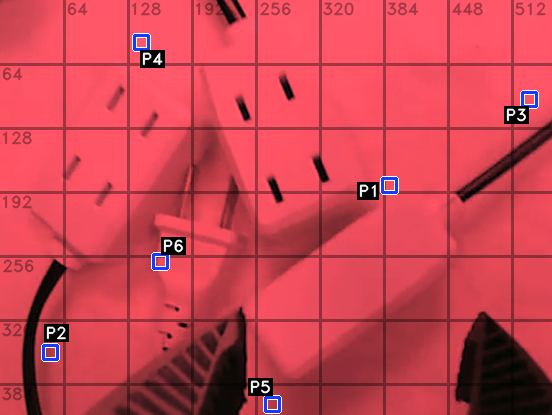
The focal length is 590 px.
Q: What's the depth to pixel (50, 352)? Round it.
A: Pixel (50, 352) appears at a camera distance of 0.16 metres.
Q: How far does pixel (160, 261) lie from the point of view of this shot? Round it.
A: The z-distance from the camera to pixel (160, 261) is 0.15 metres.
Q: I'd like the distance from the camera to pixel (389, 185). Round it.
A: From where the picture was taken, pixel (389, 185) is about 0.14 metres away.
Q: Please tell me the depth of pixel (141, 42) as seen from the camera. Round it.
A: Along the camera's viewing axis, pixel (141, 42) is 0.16 metres out.
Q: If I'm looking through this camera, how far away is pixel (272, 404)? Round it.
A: From the look of it, pixel (272, 404) is 0.15 metres from the camera.
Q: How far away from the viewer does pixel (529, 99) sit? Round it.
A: Relative to the camera, pixel (529, 99) sits at a depth of 0.14 metres.
